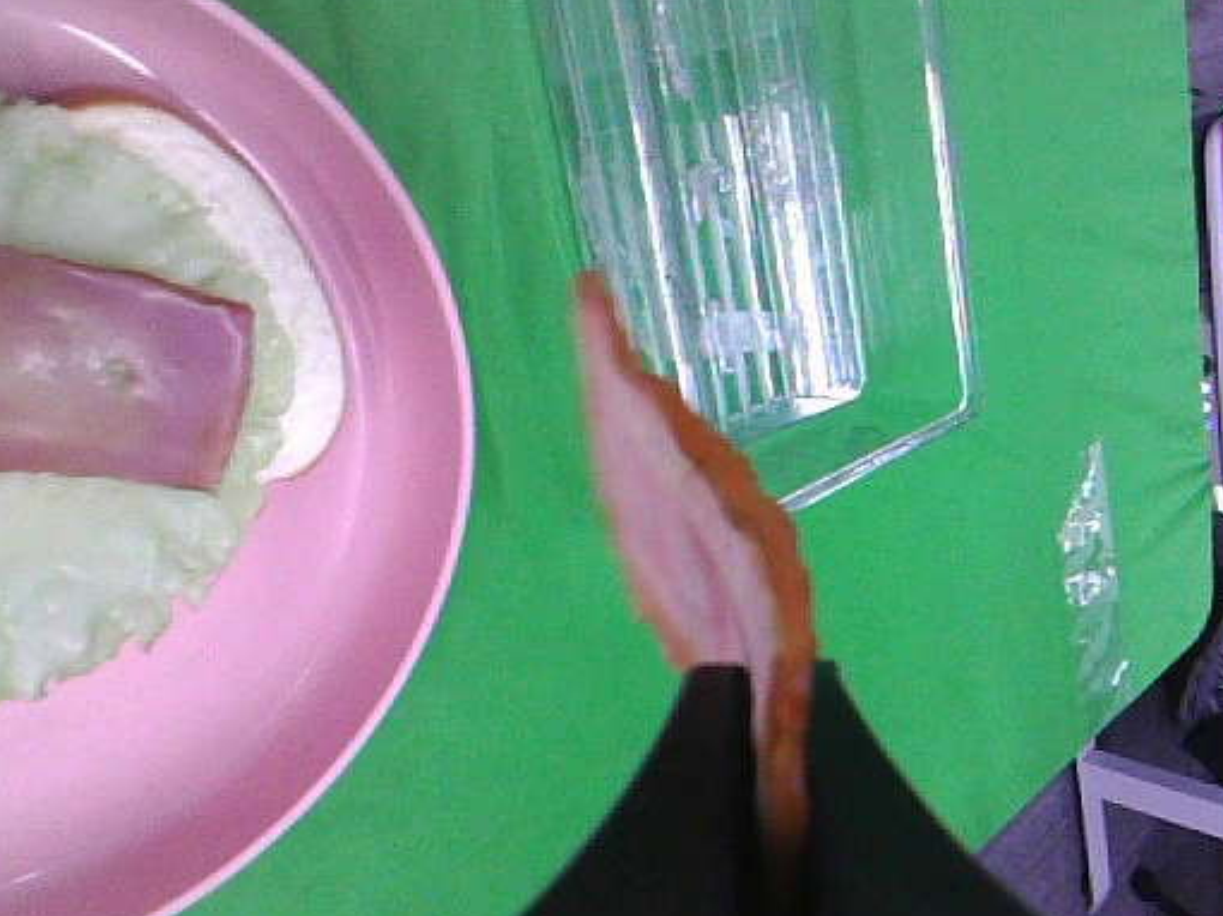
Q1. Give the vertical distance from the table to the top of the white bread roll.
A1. 2.5 centimetres

